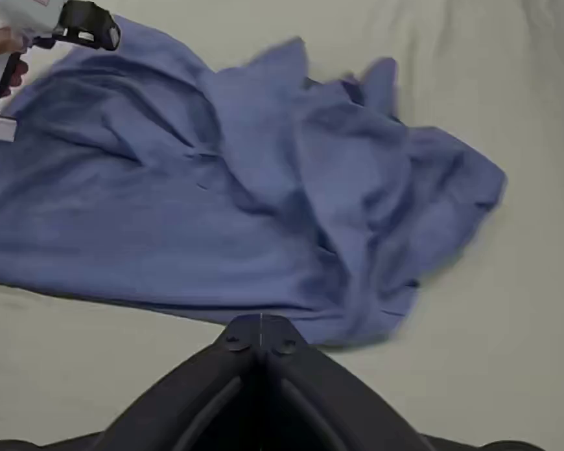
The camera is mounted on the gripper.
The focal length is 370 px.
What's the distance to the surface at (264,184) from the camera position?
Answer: 27.9 centimeters.
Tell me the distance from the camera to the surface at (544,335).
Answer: 21.3 centimeters.
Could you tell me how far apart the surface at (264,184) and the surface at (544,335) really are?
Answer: 23.7 centimeters.
